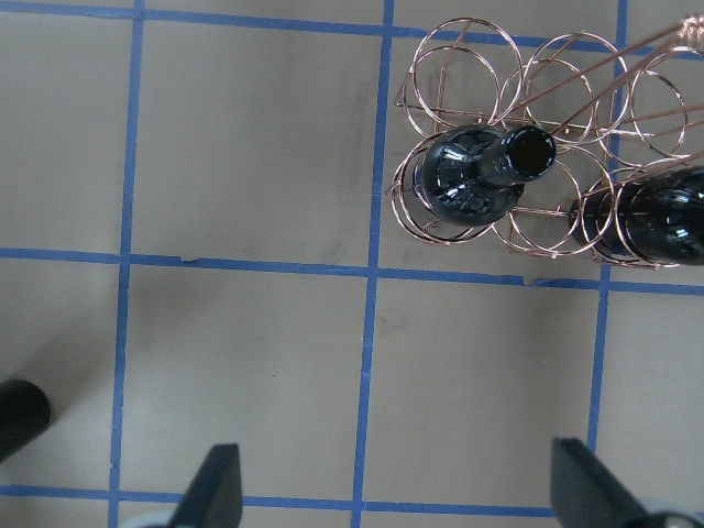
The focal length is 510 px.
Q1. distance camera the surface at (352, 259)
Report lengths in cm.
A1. The camera is 51 cm from the surface at (352, 259).

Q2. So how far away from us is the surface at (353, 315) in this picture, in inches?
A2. Around 20 in.

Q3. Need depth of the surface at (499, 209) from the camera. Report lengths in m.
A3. About 0.35 m.

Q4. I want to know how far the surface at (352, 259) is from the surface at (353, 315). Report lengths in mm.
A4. Roughly 56 mm.

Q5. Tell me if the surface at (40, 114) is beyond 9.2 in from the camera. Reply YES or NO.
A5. YES

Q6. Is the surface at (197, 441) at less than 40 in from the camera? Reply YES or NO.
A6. YES

